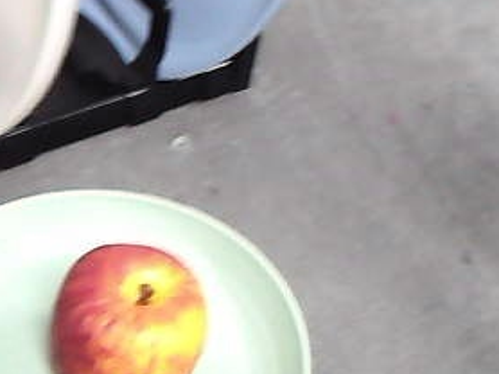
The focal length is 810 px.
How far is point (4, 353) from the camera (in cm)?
39.9
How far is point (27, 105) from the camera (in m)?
0.41
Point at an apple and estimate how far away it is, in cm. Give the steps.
Pixel: (130, 319)
Endpoints: (52, 329), (205, 329)
Span in the image = 205 - 52 = 153 px
Physical span ≈ 6.8 cm
Distance = focal length * physical span / span in the image = 810 * 6.8 / 153 = 36.0 cm
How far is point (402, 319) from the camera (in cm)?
47.3
